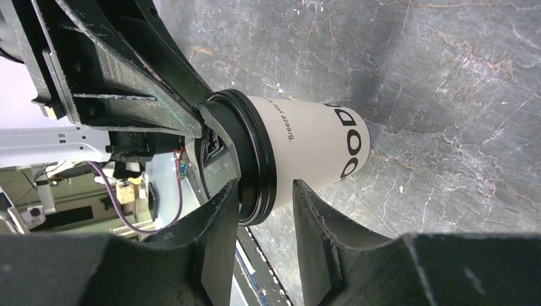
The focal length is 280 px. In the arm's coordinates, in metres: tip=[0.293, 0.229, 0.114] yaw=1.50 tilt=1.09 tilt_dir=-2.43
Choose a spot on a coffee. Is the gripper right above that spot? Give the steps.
Coffee: at (312, 143)
Where the gripper would land: (266, 184)
Error right in the image: about -0.004 m
Error up in the image: about 0.018 m
Image right, in the arm's axes = (cos(yaw), sin(yaw)) = (cos(1.50), sin(1.50)) = (0.071, 0.997)
Image up, in the arm's axes = (-sin(yaw), cos(yaw)) = (-0.997, 0.071)
Move = error right * image right + error up * image up = -0.004 * (0.071, 0.997) + 0.018 * (-0.997, 0.071) = (-0.018, -0.003) m
Goal = tip + move = (0.293, 0.229) + (-0.018, -0.003) = (0.275, 0.226) m
Length of the move = sqrt((-0.018)^2 + (-0.003)^2) = 0.018 m
Lined up (within 0.02 m)? 0.018 < 0.02, so yes
